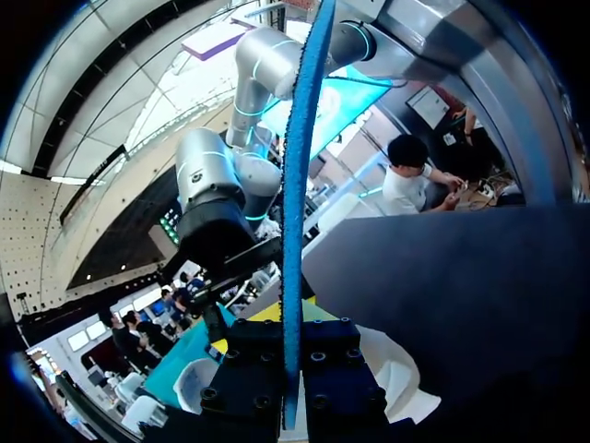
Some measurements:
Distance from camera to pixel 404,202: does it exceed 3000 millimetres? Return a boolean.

False

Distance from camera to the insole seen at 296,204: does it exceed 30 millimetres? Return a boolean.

True

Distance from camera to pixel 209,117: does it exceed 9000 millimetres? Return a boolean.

False

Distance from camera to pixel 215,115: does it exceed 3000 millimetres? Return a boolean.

True

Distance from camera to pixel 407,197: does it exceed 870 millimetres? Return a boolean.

True

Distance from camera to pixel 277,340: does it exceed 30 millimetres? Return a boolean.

True

